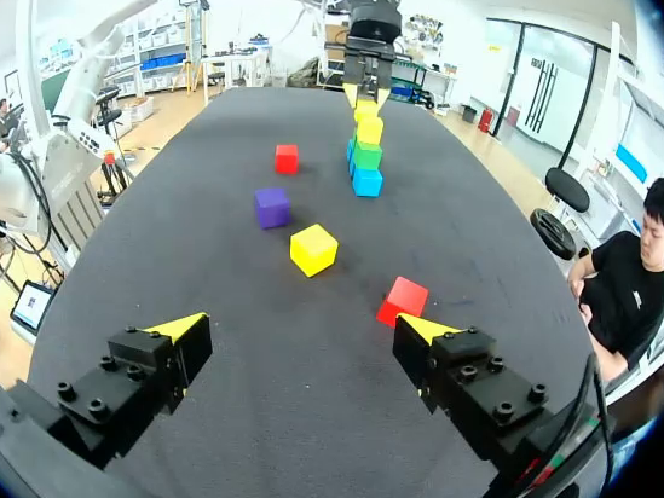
1. How far are the point at (333, 195) and the point at (229, 323) from each other in inches? Just the number.
8.0
2. Depth check: is the point at (410, 227) in front of the point at (127, 355) from the camera's point of view?
No.
3. From this vantage point, how far off is the point at (229, 323) in inches? Just the number.
7.4
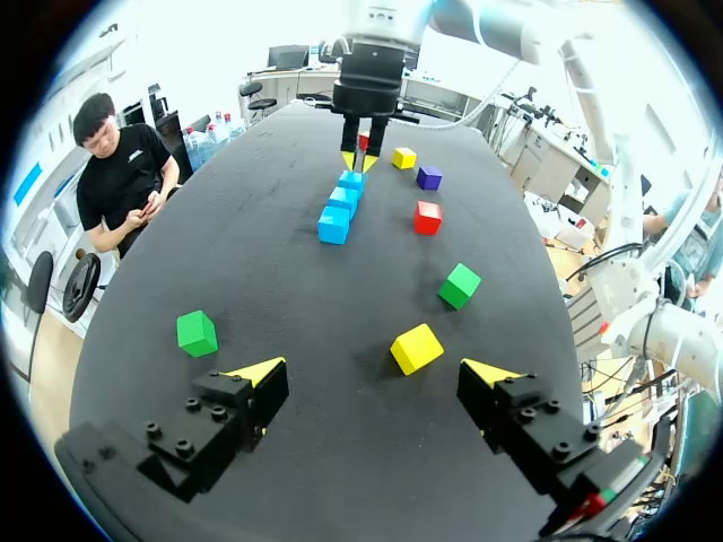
4. How far are the point at (484, 115) and the point at (254, 334) from each other in inches? Just the number.
123.6
5. Depth check: is the point at (484, 115) in front of the point at (526, 215) from the camera's point of view?
No.
6. From this vantage point, how far off is the point at (275, 88) in inches? Just the number.
89.7
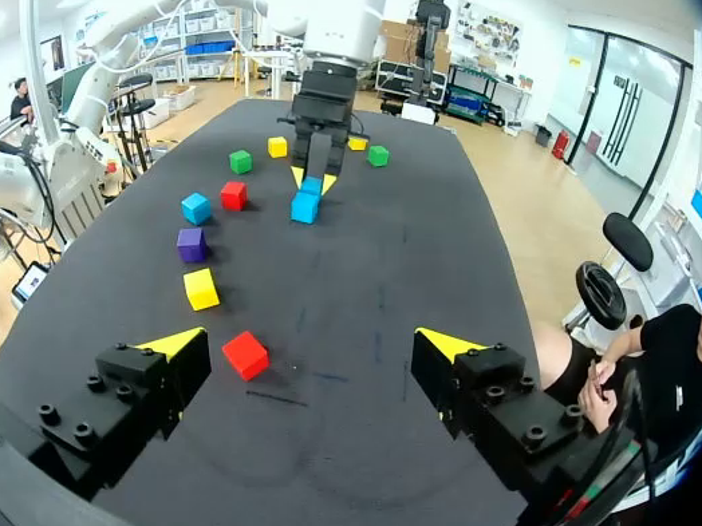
7. How far are the point at (182, 67) and the point at (357, 196) from each other in inches? Just the number.
179.5
8. Depth check: is the point at (231, 102) in front of the point at (277, 420) from the camera's point of view?
No.
9. From this vantage point, how far off is the point at (357, 196) in inches? Just the number.
18.0
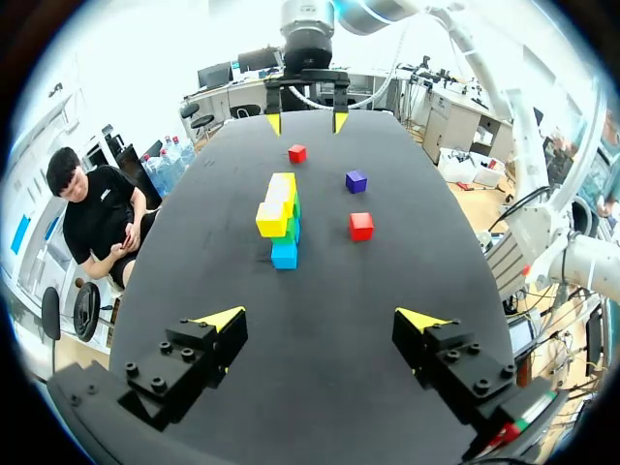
10. How far are the point at (340, 331) and the point at (354, 258) from each other in inches? Just the number.
4.3
11. Depth check: is the point at (340, 331) in front of the point at (354, 258) from the camera's point of view?
Yes.
12. From this vantage point, how far off is the point at (429, 192) in inches? Just the number.
15.1
